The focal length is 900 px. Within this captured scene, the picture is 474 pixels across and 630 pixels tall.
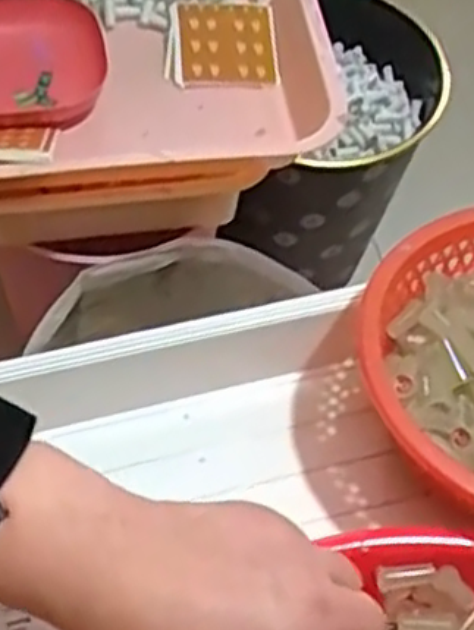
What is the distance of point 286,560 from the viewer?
0.318 meters

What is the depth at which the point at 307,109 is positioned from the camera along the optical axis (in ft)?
2.399

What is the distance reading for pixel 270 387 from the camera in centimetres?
48.5

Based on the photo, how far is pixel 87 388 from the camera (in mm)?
451

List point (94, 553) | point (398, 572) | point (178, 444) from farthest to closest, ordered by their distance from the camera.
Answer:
point (178, 444) → point (398, 572) → point (94, 553)

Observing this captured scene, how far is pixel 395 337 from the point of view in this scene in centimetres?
45.4

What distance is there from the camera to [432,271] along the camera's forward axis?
18.53 inches

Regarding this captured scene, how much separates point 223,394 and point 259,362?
0.025m

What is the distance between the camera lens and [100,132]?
73.9cm

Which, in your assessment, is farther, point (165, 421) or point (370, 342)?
point (165, 421)

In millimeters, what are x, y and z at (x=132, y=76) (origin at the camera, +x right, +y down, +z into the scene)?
(-87, -193, 769)

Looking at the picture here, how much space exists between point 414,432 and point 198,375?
121mm

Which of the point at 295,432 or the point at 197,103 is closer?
the point at 295,432

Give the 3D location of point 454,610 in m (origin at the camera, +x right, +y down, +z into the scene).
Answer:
(0.096, 0.130, 0.392)

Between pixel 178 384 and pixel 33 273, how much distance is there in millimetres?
344

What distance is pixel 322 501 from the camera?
1.455 feet

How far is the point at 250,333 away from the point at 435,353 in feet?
0.308

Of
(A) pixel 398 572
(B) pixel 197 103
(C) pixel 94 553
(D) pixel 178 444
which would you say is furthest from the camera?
(B) pixel 197 103

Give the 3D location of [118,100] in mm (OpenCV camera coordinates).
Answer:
(-97, -171, 753)

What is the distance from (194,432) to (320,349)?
87mm

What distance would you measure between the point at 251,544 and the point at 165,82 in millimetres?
526

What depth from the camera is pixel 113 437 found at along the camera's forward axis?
1.494 feet
